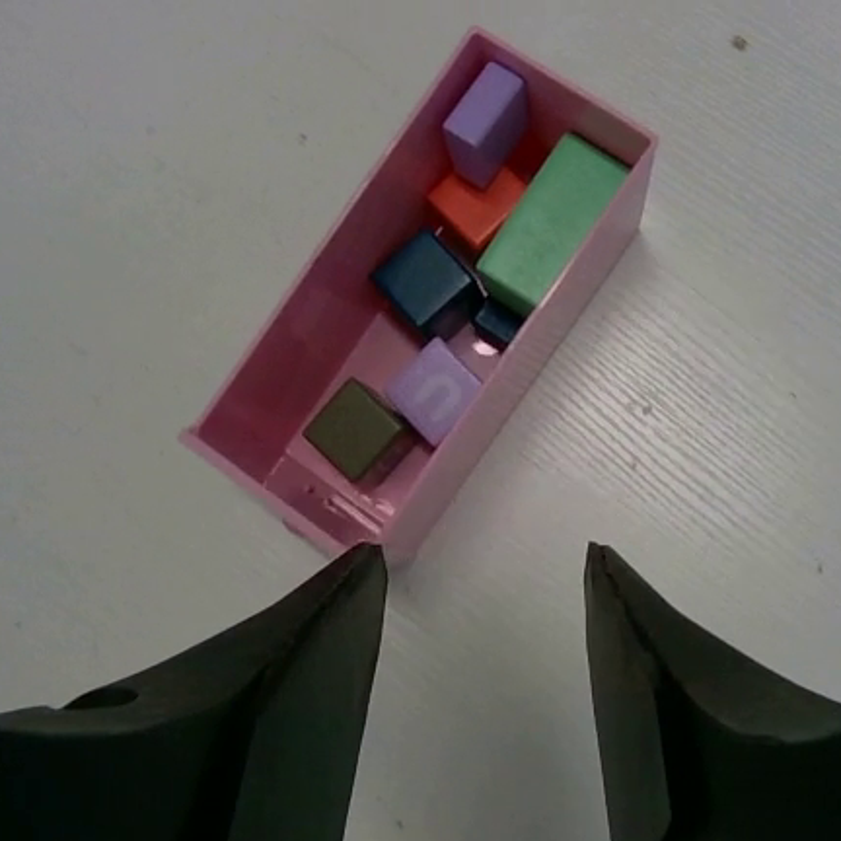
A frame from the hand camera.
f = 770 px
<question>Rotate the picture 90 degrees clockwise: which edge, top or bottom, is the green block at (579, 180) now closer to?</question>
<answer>bottom</answer>
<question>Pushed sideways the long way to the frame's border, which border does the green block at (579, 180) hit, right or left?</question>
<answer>left</answer>
